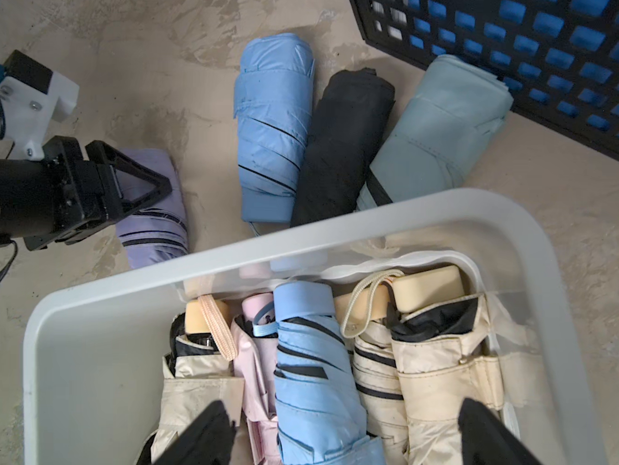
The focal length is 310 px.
In the end effector frame, what up/down move lines me up with the blue umbrella at pixel (333, 458)?
Down: 3.9 in
how far from the strap at pixel (225, 342) are the gripper tips right now
6.5 in
At what distance from the camera does the blue umbrella at pixel (333, 458) appear?
7.2 in
